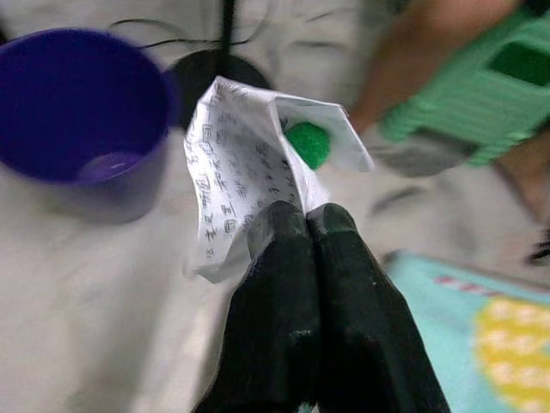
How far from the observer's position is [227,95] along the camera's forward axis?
12.5 cm

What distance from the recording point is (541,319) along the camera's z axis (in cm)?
35.9

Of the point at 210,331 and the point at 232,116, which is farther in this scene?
the point at 210,331

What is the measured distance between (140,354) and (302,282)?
705mm

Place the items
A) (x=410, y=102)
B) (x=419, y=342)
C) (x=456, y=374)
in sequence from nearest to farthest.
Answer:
(x=419, y=342)
(x=456, y=374)
(x=410, y=102)

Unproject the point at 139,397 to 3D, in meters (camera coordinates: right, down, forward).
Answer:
(-0.241, 0.351, 0.638)

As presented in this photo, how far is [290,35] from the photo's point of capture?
1011mm

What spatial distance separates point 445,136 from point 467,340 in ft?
2.627

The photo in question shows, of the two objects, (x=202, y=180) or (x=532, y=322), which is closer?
(x=202, y=180)

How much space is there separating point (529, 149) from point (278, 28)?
74.6 cm

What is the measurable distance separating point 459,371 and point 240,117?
1.054 ft

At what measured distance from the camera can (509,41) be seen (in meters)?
0.648

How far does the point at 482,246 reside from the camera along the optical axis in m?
0.896

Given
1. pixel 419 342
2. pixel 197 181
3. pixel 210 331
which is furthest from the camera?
pixel 210 331

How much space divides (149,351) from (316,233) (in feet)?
2.265

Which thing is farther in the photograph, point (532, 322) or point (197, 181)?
point (532, 322)

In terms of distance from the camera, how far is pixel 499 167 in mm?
1004

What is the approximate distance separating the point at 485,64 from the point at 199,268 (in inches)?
31.85

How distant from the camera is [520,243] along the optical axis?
0.927 metres

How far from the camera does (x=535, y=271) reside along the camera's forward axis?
0.907 m

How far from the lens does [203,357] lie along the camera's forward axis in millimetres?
682

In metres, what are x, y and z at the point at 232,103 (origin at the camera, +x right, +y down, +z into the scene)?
(-0.014, -0.036, 0.124)

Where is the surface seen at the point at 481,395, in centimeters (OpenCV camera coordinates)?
(18.9, 17.2, 31.6)
